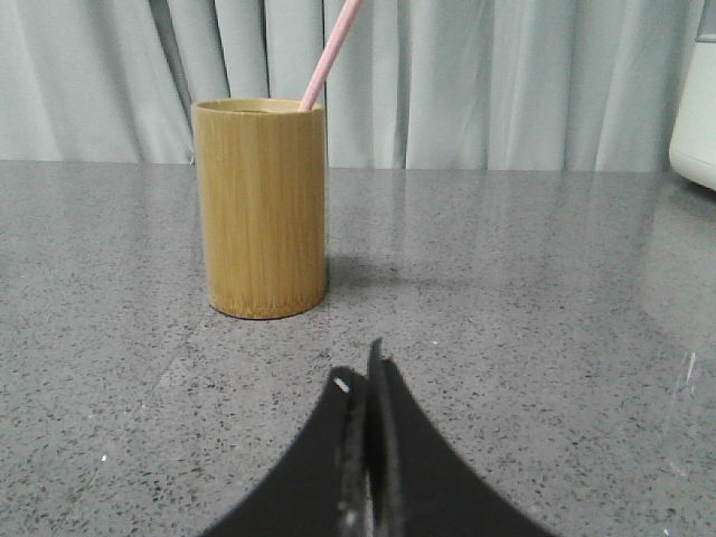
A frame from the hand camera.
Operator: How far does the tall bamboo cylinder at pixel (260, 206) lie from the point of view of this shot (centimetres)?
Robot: Roughly 32.6 cm
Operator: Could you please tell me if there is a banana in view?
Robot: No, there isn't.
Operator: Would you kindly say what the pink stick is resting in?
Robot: In the tan cylindrical cup.
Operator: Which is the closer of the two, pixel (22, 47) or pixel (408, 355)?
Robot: Pixel (408, 355)
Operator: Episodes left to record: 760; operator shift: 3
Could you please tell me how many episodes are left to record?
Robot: There are 760 episodes left to record.
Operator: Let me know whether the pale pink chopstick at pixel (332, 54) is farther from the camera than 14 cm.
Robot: Yes
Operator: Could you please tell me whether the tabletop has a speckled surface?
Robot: Yes, the tabletop is speckled.
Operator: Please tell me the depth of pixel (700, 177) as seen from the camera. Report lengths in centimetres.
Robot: Roughly 60.7 cm
